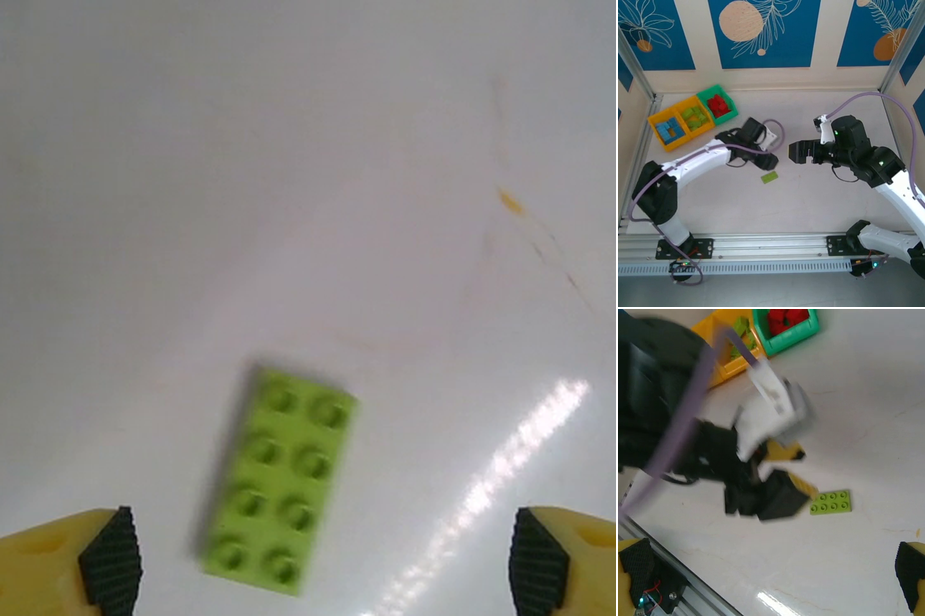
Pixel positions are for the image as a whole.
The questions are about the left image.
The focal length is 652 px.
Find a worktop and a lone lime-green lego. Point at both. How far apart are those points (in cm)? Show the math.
Worktop: at (112, 150), depth ≈ 20.5 cm
Lone lime-green lego: at (279, 479), depth ≈ 19.8 cm
Difference in the image plane ≈ 11.5 cm
Depth difference = 20.5 - 19.8 = 0.7 cm
Total distance = √(difference in the image plane² + depth difference²) = √(11.5² + 0.7²) = 11.5 cm
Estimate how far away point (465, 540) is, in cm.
21.8
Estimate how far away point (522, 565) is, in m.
0.09
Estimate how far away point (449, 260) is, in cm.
22.5
